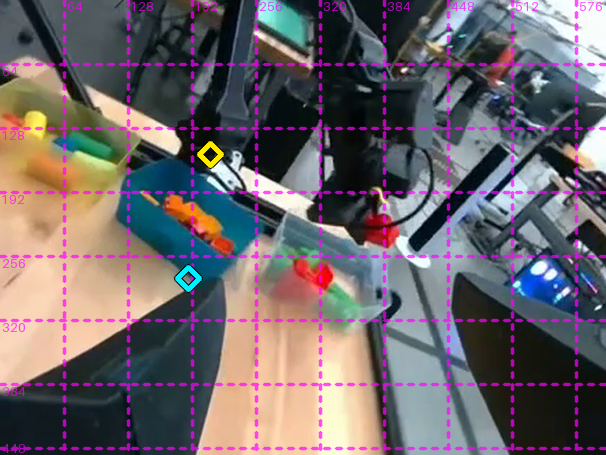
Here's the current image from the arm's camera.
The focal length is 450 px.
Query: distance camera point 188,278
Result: 621mm
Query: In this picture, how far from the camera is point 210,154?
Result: 730mm
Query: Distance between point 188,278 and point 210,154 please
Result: 218mm
